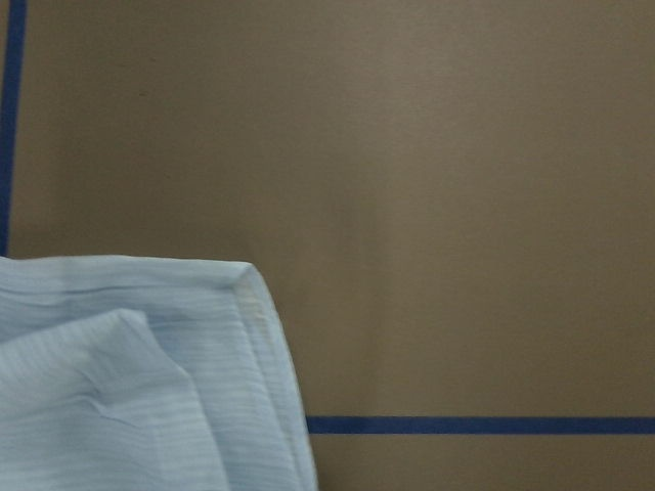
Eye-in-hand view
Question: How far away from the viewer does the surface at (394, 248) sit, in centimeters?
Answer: About 28.8 centimeters

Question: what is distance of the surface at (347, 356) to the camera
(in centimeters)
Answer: About 28.2 centimeters

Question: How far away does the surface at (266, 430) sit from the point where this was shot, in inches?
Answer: About 10.4 inches

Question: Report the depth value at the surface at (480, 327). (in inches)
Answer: About 11.4 inches

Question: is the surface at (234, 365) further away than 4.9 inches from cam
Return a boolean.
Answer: True

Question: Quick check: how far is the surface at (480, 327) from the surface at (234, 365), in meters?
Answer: About 0.148 meters

